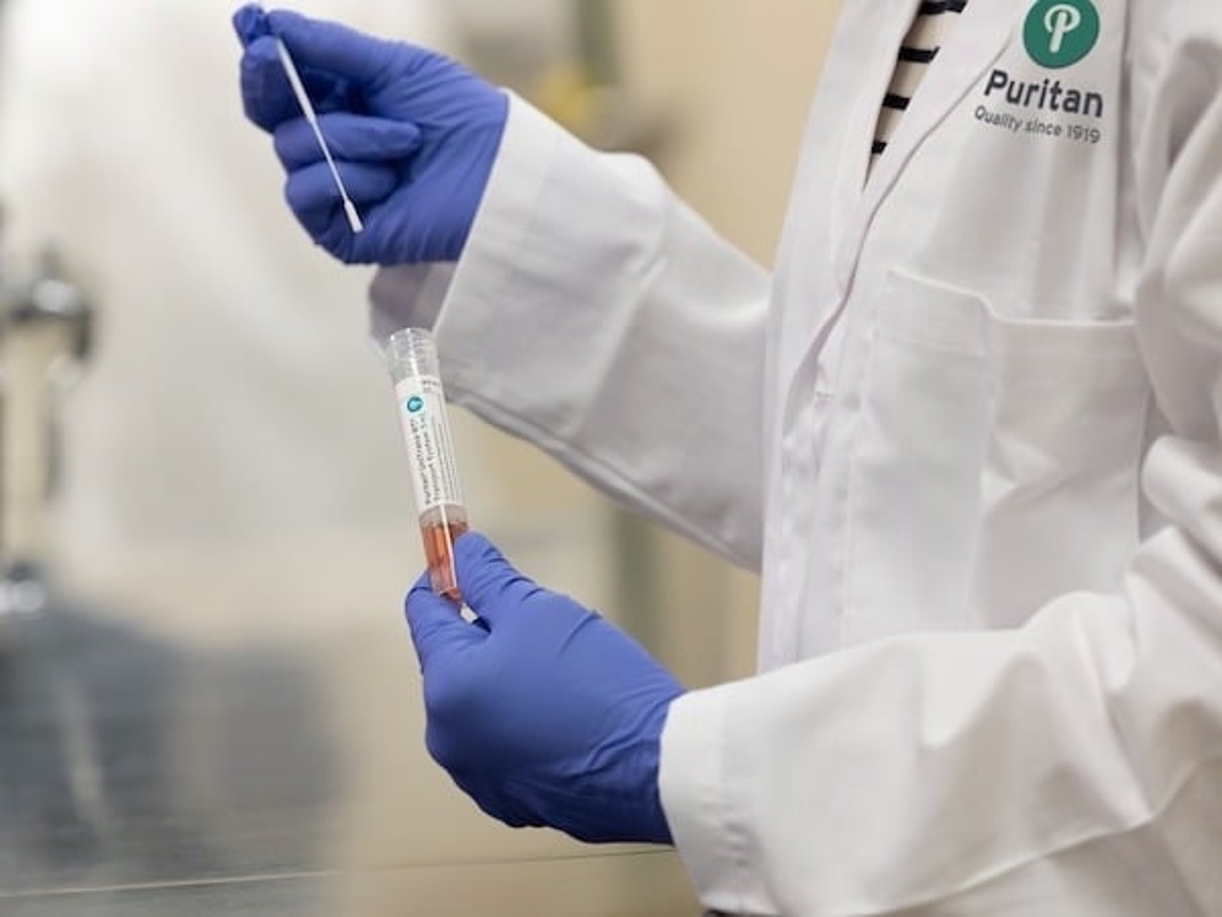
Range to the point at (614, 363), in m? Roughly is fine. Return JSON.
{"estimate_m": 1.09}
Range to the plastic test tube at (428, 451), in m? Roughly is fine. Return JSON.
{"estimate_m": 0.92}
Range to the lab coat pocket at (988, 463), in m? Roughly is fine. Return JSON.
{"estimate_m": 0.89}
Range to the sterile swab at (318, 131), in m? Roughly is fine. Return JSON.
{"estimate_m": 1.05}
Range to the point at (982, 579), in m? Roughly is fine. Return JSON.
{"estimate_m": 0.89}
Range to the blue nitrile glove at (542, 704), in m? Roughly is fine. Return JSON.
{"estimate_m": 0.86}
